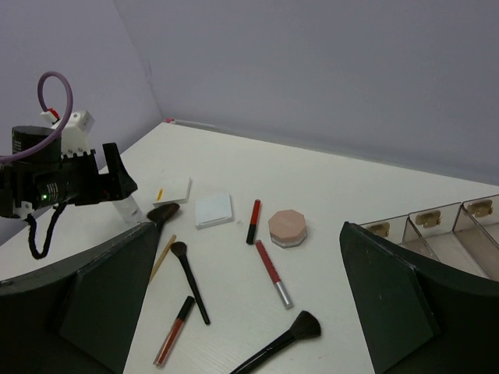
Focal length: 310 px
Prompt: Calling sorted(objects, key=lambda o: o.y) on pixel coordinates with y pointing down, which is last, the pink compact or the red gloss tube?
a) the pink compact
b) the red gloss tube
Response: b)

Prompt: Listing them left to right as the camera sees them, which should I name first, the pink compact or the red gloss tube?
a) the red gloss tube
b) the pink compact
Response: a)

Prompt: Suppose each object is pasted where the other one was. Is the pink compact now to the left or right of the red gloss tube?
a) left
b) right
Response: a)

Prompt: If your eyes travel up the frame, which of the pink compact or the red gloss tube is the final one they meet?
a) the pink compact
b) the red gloss tube
Response: a)

